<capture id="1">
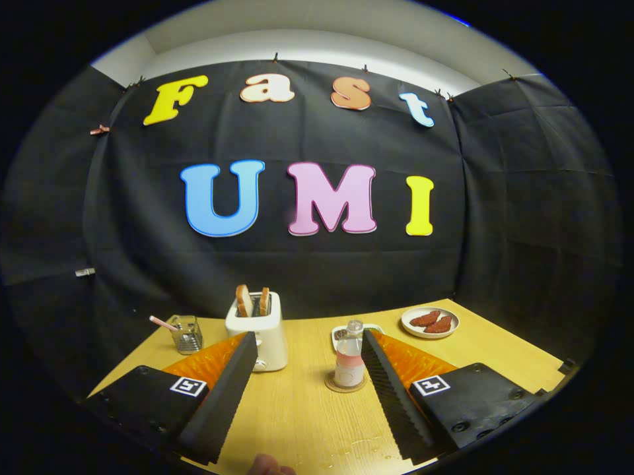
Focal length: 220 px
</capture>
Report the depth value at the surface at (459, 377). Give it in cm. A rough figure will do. 6
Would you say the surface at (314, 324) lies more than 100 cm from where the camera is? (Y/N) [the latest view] N
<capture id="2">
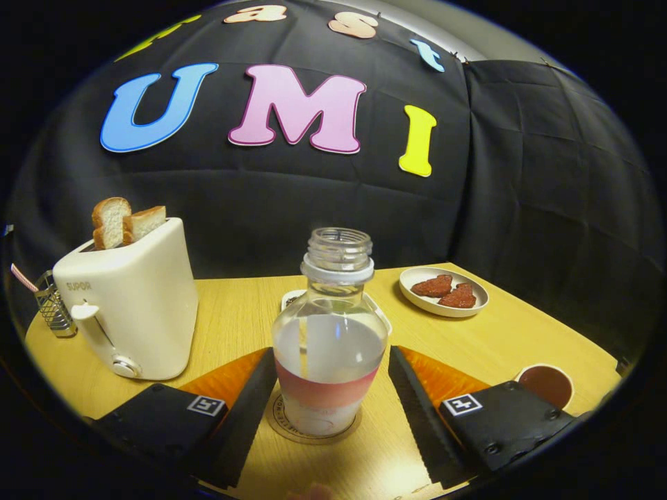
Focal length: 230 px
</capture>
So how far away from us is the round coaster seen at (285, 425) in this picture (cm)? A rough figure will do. 13
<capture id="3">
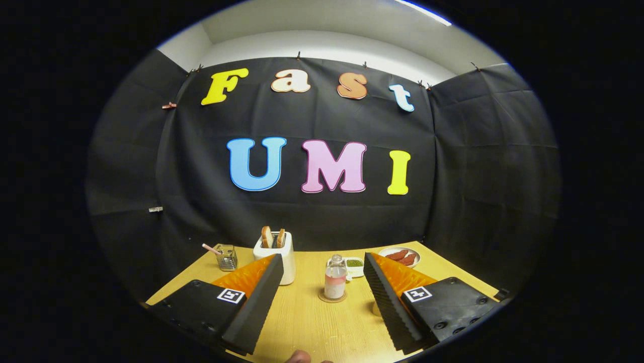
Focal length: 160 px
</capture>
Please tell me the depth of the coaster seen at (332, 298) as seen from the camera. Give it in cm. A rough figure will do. 38
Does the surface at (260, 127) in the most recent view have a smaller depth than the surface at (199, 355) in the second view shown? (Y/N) N
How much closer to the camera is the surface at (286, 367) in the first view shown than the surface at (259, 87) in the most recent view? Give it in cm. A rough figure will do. 34
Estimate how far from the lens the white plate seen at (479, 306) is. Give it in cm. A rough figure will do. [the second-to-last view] 37
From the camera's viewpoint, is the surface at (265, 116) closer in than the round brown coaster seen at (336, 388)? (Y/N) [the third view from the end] N
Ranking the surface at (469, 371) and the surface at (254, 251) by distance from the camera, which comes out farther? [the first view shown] surface at (254, 251)
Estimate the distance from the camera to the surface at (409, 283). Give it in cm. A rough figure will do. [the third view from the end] 91
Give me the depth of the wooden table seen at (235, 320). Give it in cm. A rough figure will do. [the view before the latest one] 30
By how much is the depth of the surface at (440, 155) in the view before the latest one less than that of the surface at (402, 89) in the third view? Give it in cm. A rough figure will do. 26
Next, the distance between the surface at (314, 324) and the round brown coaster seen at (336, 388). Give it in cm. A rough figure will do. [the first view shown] 31
